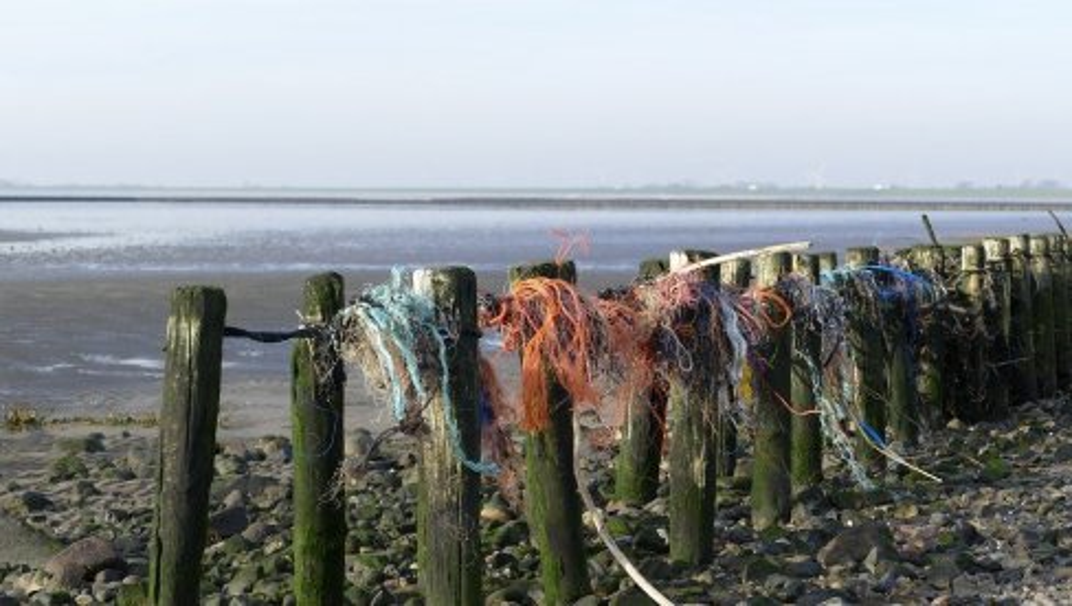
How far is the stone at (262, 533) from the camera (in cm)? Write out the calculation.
Edges: (248, 541), (273, 521)
Actual span ~ 19.2 cm
Span in pixels = sqrt((273 - 248)**2 + (541 - 521)**2) = 32 px
Focal length ~ 1680 px
Distance from the camera = focal length * actual span / span in pixels = 1680 * 19.2 / 32 = 1008.0 cm
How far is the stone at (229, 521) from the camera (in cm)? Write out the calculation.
Edges: (208, 528), (249, 517)
Actual span ~ 26.3 cm
Span in pixels = sqrt((249 - 208)**2 + (528 - 517)**2) = 42 px
Distance from the camera = focal length * actual span / span in pixels = 1680 * 26.3 / 42 = 1052.0 cm
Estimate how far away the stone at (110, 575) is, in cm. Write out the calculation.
Edges: (94, 576), (124, 576)
Actual span ~ 16.8 cm
Span in pixels = 124 - 94 = 30 px
Distance from the camera = focal length * actual span / span in pixels = 1680 * 16.8 / 30 = 940.8 cm
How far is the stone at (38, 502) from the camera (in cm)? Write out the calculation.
Edges: (21, 504), (52, 501)
Actual span ~ 21.9 cm
Span in pixels = sqrt((52 - 21)**2 + (504 - 501)**2) = 31 px
Distance from the camera = focal length * actual span / span in pixels = 1680 * 21.9 / 31 = 1186.8 cm
